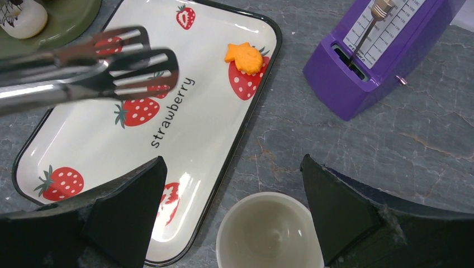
Prompt: To push the strawberry tray seen at (89, 142) out of the shot without it ever being centred, should the camera turn right or left?
Response: right

Prompt: Measuring sideways from the strawberry tray seen at (89, 142), which edge of the frame, right or left, could a ruler reach only in the longest distance?
Response: right

